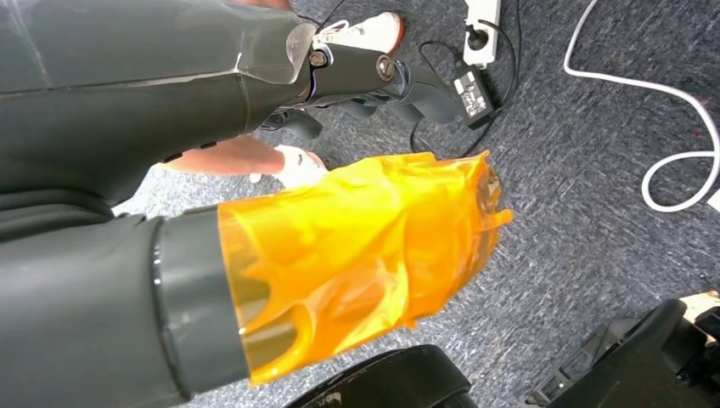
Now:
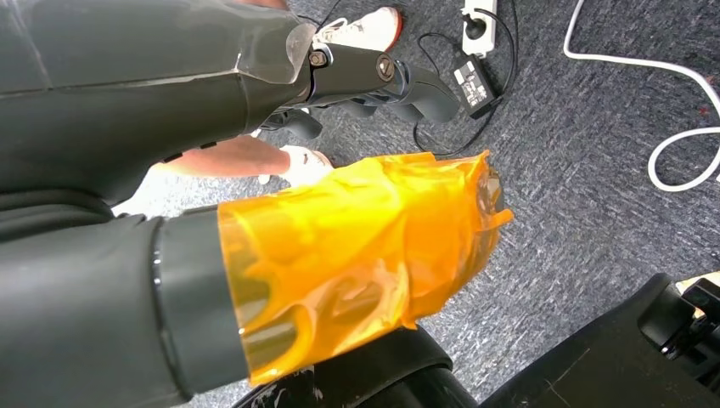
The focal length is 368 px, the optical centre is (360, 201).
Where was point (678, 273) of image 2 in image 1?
[667, 292]
